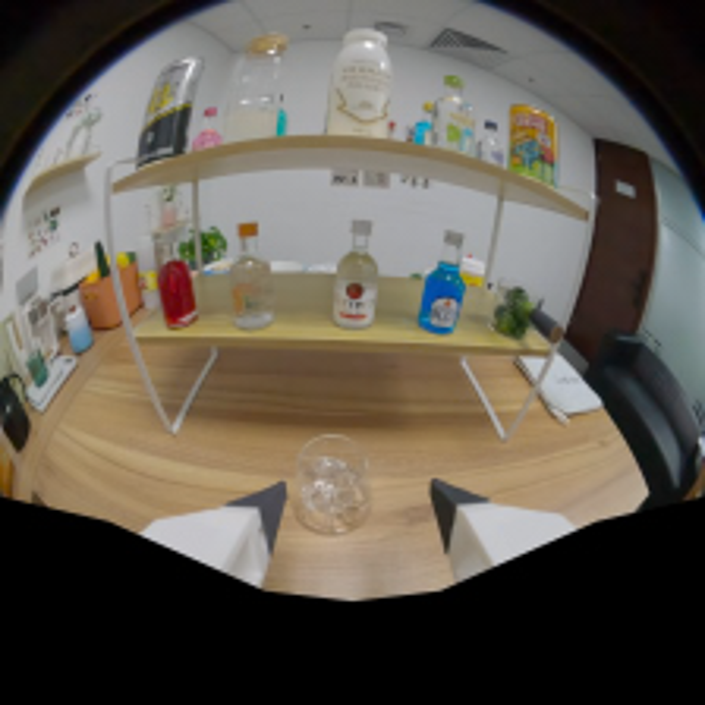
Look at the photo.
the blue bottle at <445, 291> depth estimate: 238 millimeters.
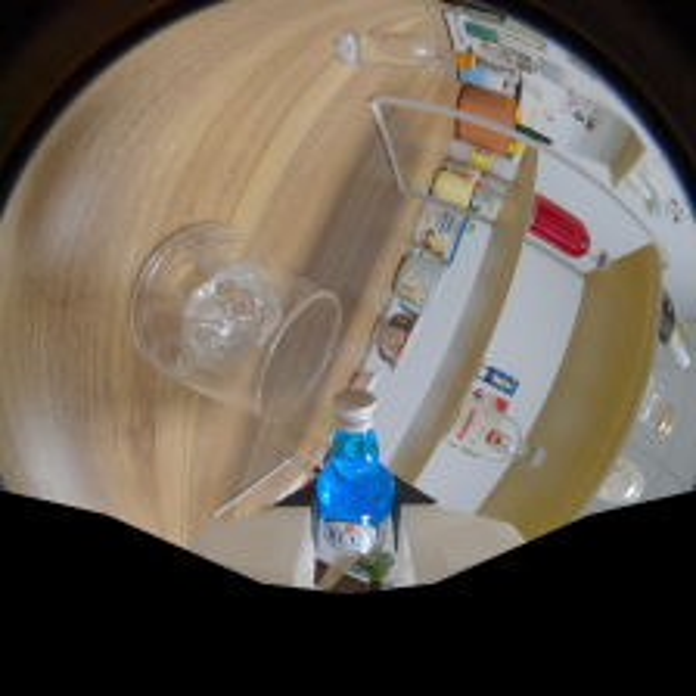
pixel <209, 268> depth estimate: 92 millimeters.
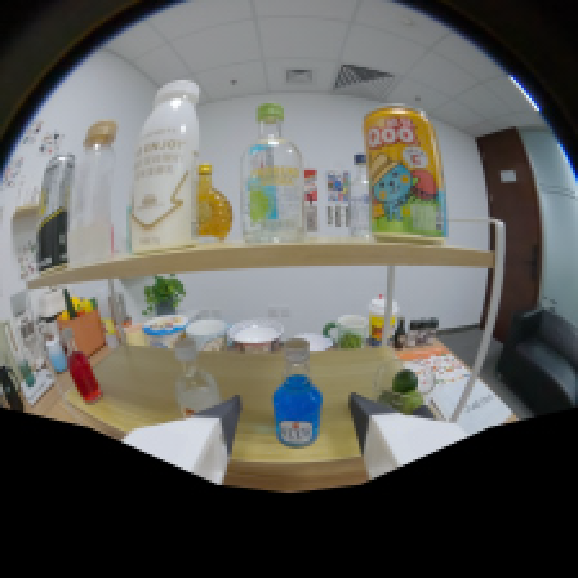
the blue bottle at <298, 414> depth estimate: 153 millimeters.
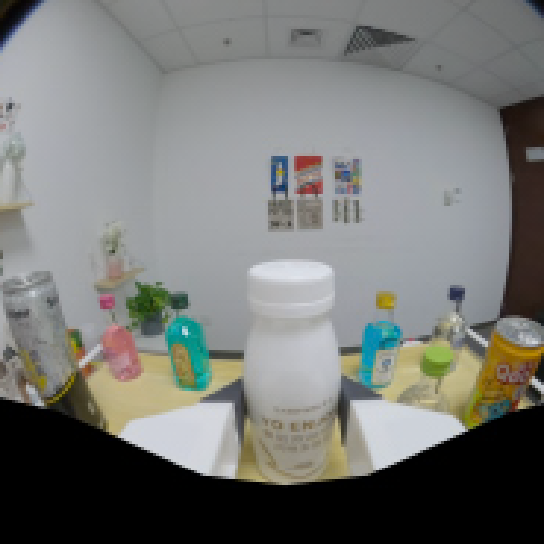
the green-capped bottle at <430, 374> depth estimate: 115 millimeters.
